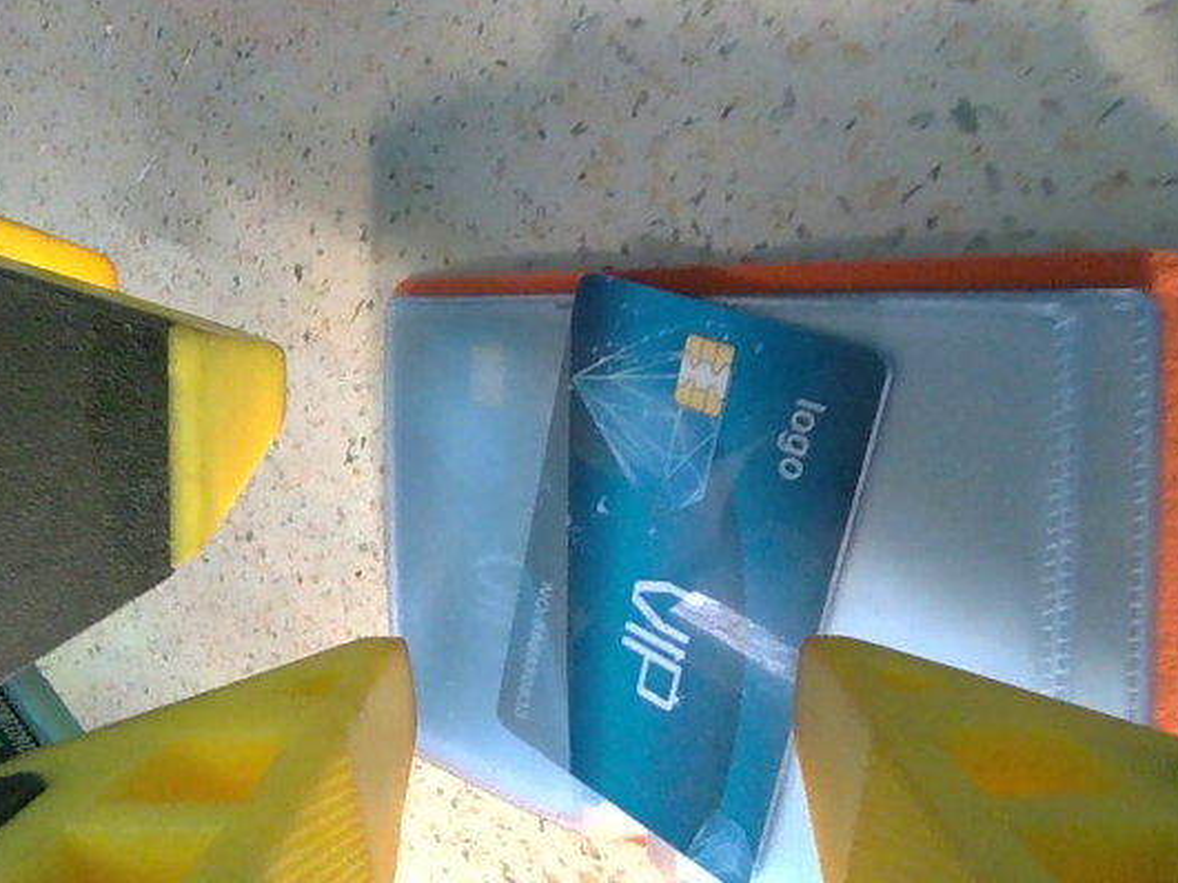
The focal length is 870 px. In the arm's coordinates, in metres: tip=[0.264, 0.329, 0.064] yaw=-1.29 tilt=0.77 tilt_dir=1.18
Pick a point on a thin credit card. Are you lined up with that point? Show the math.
Thin credit card: at (717, 422)
Where the gripper would land if lowered vertically: (777, 592)
Gap right in the picture ≈ -0.010 m
Gap up in the picture ≈ 0.025 m
Picture right, in the arm's axes = (cos(yaw), sin(yaw)) = (cos(-1.29), sin(-1.29)) = (0.277, -0.961)
Picture up, in the arm's axes = (-sin(yaw), cos(yaw)) = (0.961, 0.277)
Move = gap right × picture right + gap up × picture up = -0.010 × (0.277, -0.961) + 0.025 × (0.961, 0.277) = (0.021, 0.017) m
New position = tip + move = (0.264, 0.329) + (0.021, 0.017) = (0.285, 0.346) m
Length of the move = √(0.021² + 0.017²) = 0.027 m
Lined up (within 0.02 m)? 0.027 ≥ 0.02, so no
